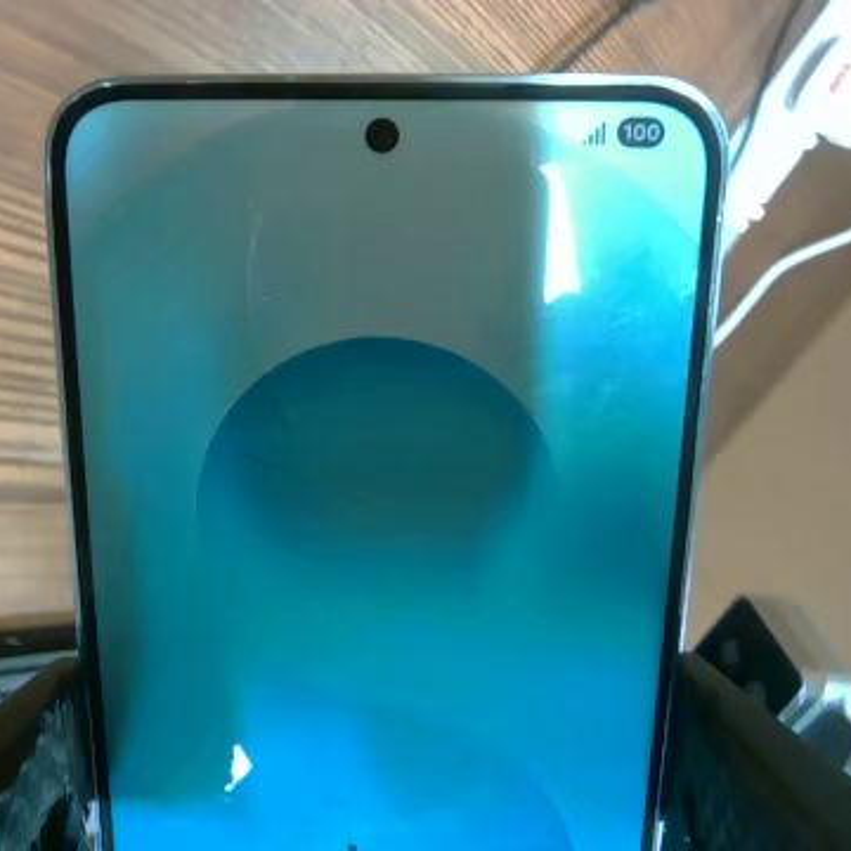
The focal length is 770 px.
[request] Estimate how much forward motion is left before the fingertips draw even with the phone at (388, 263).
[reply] 0.9cm
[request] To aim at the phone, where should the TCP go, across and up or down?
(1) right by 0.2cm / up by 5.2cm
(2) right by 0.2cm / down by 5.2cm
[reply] 1
